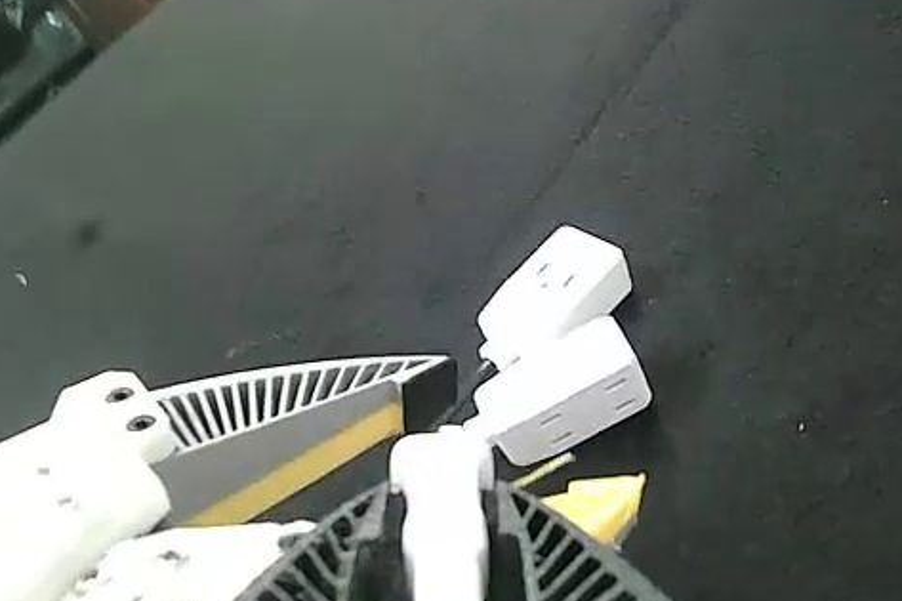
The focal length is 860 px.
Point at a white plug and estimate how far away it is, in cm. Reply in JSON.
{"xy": [573, 281], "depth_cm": 28.6}
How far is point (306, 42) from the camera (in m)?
0.460
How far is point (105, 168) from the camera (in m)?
0.459
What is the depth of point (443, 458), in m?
0.133
